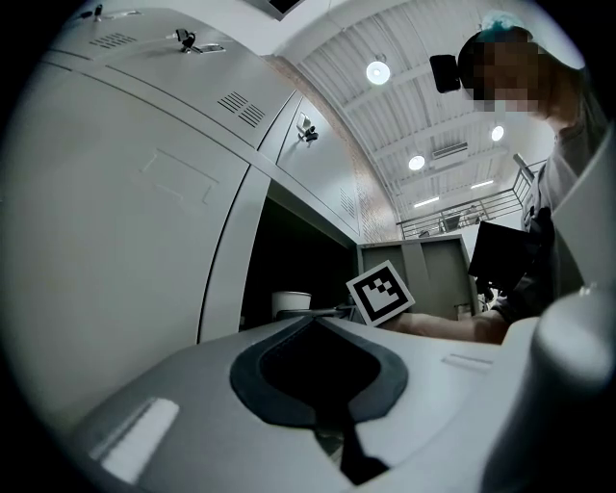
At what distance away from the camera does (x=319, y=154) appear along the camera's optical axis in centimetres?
30.5

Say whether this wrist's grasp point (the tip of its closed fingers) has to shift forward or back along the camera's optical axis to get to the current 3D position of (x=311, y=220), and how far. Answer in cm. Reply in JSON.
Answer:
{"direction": "forward", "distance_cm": 13.7}

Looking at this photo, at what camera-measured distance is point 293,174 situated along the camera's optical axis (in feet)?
0.69

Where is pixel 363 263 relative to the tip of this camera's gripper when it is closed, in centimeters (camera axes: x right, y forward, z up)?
(11.7, 21.3, 1.0)

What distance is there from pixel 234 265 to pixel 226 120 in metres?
0.18

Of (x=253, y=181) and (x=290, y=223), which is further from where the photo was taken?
(x=290, y=223)

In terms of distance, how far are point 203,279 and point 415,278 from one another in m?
0.34

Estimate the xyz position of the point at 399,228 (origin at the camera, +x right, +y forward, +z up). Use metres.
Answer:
(3.135, 4.532, 0.552)

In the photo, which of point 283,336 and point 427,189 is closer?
point 283,336

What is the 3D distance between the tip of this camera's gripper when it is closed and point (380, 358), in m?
0.07

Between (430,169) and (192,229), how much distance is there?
6094 millimetres

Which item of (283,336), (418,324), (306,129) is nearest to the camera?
(283,336)

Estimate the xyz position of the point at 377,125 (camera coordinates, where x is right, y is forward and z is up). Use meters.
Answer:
(1.877, 3.095, 3.264)

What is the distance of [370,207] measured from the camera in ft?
7.32

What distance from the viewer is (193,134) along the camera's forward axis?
10.1cm

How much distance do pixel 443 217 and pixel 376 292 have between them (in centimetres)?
531.2

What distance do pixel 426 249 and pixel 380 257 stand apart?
4.39 inches

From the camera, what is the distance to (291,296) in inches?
8.79

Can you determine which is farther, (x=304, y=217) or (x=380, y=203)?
(x=380, y=203)

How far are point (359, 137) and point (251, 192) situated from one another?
177.21 inches

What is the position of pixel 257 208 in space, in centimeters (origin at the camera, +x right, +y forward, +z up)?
(-5.5, 14.8, 3.9)

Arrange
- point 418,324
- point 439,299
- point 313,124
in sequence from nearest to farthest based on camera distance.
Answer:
point 418,324
point 439,299
point 313,124

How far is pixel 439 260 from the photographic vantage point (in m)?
0.26

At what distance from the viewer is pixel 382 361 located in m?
0.05

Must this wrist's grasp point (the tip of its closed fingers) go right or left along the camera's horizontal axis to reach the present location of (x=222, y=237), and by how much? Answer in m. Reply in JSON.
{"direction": "left", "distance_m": 0.082}

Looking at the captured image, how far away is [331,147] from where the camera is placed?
0.39m

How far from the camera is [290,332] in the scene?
0.269 feet
